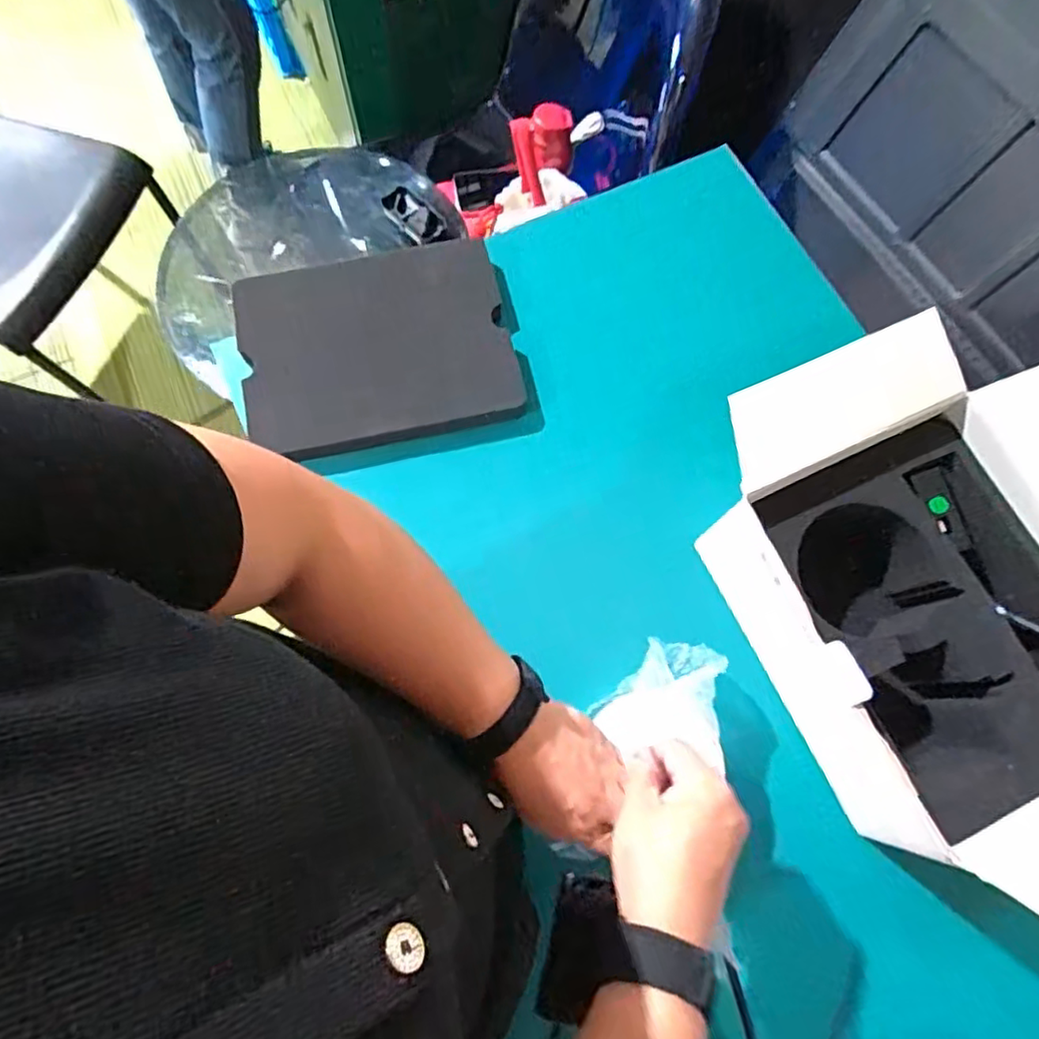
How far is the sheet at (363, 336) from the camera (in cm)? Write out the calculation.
Edge pixels: (242, 382), (511, 334)
True size ≈ 26.1 cm
Apparent size = √((511 - 242)² + (382 - 334)²) = 273 px
Focal length ≈ 630 px
Distance = focal length × true size / apparent size = 630 × 26.1 / 273 = 60.2 cm
